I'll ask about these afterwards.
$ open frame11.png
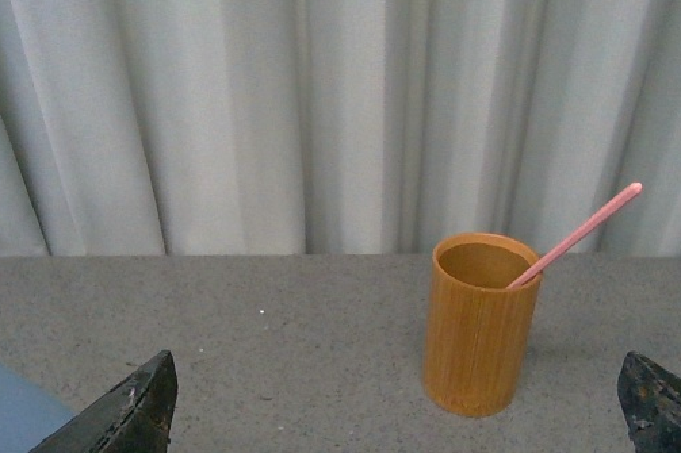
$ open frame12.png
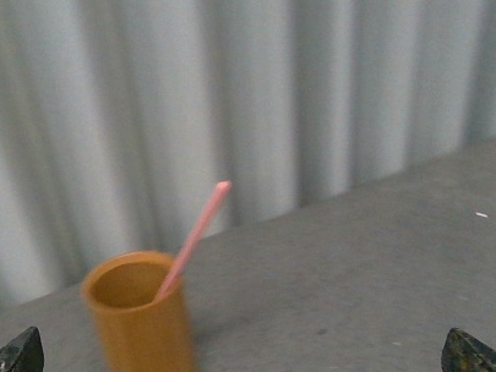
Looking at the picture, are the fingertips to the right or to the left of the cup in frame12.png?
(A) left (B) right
(B)
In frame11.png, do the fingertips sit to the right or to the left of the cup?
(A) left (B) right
(A)
